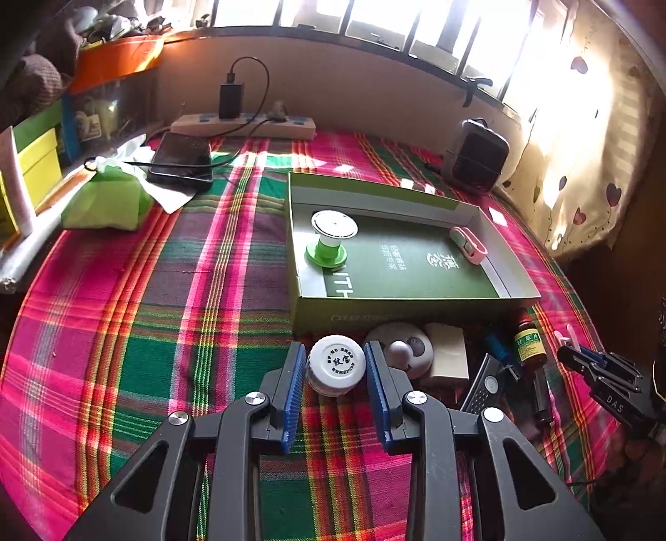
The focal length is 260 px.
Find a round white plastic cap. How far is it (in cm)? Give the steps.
Pixel: (334, 365)
Opposite edges: (331, 397), (342, 335)
Apparent size = sqrt((342 - 331)^2 + (397 - 335)^2) = 63 px
Physical size: about 2.9 cm
Depth = focal length * physical size / apparent size = 260 * 2.9 / 63 = 12.0 cm
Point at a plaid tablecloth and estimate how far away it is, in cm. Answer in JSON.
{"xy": [125, 333], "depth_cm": 12.6}
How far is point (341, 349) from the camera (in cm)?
11.5
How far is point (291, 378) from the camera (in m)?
0.092
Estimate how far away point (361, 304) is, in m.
0.144
